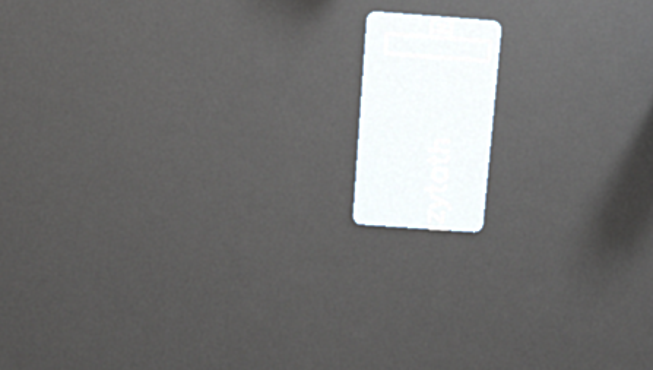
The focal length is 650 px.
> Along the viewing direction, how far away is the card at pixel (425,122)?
0.265 metres
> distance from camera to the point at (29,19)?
0.269 metres
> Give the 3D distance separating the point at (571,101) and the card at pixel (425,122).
0.061 metres
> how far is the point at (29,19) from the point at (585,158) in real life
0.232 metres
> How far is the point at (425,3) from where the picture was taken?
0.261 metres
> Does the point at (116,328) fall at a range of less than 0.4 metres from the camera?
yes
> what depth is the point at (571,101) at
0.262 metres
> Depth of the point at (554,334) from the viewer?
0.272 metres
